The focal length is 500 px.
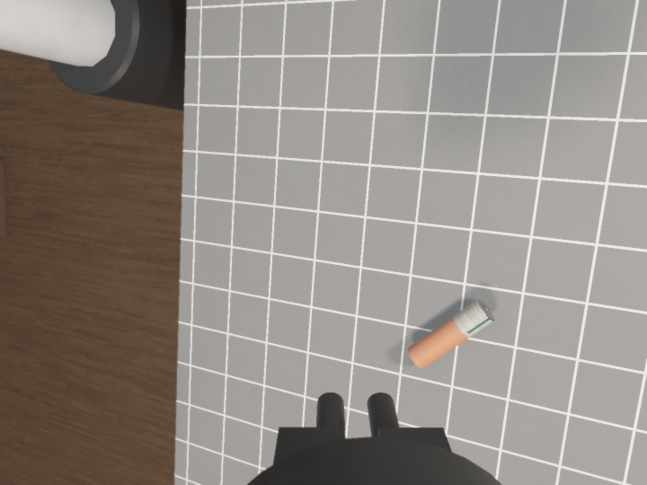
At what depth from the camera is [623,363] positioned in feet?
0.839

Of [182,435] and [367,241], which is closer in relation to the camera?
[367,241]

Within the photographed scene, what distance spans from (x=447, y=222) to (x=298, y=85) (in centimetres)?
12.1

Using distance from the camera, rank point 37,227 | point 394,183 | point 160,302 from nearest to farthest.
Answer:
point 394,183, point 160,302, point 37,227

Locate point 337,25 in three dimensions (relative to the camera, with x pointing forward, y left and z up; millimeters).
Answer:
(292, -8, 126)

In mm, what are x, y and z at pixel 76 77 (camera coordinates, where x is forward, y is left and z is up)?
(348, 171, 114)

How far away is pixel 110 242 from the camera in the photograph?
63.65 inches

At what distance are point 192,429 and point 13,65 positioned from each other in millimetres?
1772

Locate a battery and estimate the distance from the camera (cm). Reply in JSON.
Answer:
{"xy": [450, 333], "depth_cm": 27.4}

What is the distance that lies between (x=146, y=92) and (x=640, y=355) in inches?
13.90

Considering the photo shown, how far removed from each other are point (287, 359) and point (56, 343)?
68.26 inches

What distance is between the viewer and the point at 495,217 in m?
0.271

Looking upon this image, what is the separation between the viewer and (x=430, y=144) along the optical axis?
279mm

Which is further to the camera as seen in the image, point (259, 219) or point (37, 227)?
point (37, 227)

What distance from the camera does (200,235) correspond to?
34.8 centimetres

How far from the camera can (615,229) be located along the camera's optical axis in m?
0.250

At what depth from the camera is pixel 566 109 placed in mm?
251

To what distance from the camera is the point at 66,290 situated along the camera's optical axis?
5.649 ft
